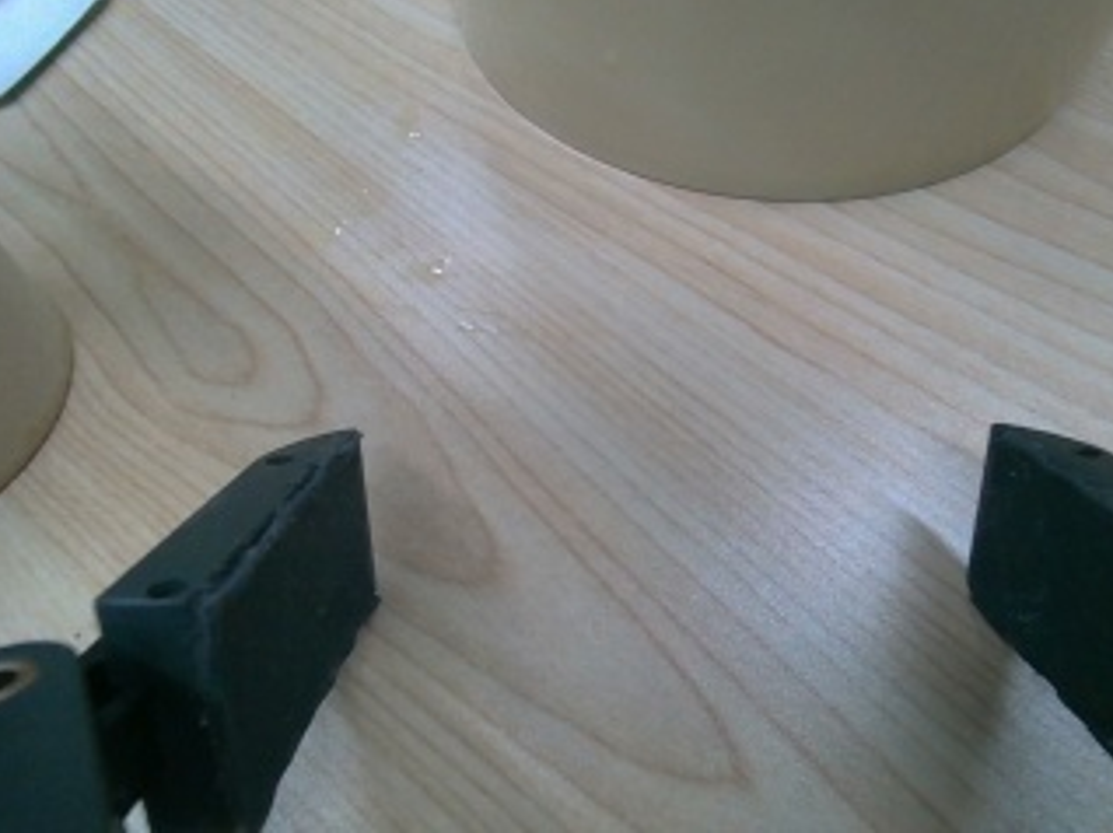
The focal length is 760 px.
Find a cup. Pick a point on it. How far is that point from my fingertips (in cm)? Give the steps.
Where the fingertips would meet: pixel (667, 456), depth ≈ 11.2 cm
Cup: pixel (775, 96), depth ≈ 11.5 cm
Ahead = object depth - fingertip depth = 11.5 - 11.2 = 0.3 cm
Right of the fingertips ≈ 1.6 cm
Down from the fingertips ≈ -5.4 cm
Total distance = √(ahead² + right² + down²) = √(0.3² + 1.6² + (-5.4)²) = 5.6 cm
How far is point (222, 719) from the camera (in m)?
0.057
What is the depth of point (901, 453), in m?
0.110
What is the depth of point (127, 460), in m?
0.109
